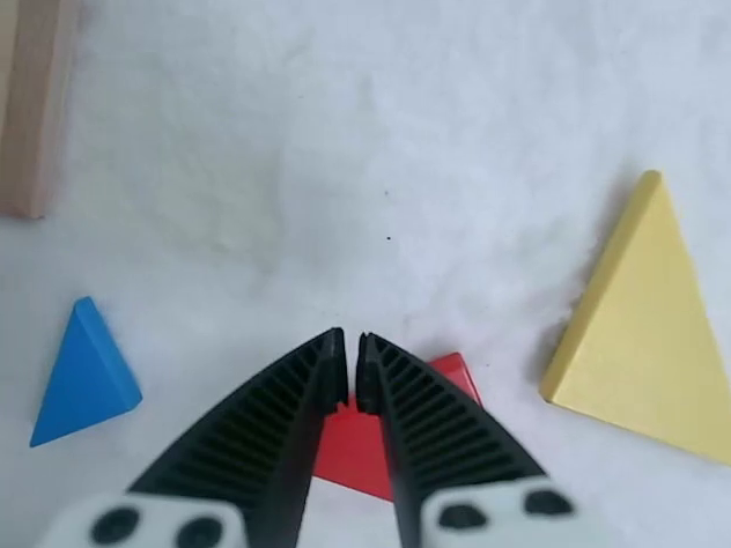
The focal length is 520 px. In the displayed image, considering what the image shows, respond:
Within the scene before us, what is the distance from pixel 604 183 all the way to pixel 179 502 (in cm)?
12.7

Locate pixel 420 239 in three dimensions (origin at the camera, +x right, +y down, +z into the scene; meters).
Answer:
(0.015, -0.010, 0.147)

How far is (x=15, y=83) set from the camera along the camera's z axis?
0.133 meters

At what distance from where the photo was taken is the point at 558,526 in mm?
73

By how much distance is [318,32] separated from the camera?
13.3 cm

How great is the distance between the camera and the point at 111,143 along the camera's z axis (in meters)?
0.140

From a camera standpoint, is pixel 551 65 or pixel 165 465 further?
pixel 551 65

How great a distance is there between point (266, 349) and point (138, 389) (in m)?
0.040

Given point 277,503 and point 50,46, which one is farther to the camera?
point 50,46

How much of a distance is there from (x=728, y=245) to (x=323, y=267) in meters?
0.114

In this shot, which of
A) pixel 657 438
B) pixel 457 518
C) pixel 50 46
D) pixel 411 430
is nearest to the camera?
pixel 457 518

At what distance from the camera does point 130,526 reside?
0.236 ft

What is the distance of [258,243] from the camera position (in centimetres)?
14.7

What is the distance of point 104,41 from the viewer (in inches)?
5.24

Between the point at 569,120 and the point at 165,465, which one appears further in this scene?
the point at 569,120

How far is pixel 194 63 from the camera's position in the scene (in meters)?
0.135

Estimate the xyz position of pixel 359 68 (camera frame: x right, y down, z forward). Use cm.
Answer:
(-0.2, -5.3, 13.6)

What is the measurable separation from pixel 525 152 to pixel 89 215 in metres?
0.120

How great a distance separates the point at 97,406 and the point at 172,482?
0.084 meters

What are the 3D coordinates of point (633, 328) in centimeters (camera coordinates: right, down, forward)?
(7.3, 1.5, 14.4)

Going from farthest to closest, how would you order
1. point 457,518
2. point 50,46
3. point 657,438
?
point 657,438 → point 50,46 → point 457,518

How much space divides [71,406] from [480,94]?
145 millimetres

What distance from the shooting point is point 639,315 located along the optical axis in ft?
0.471
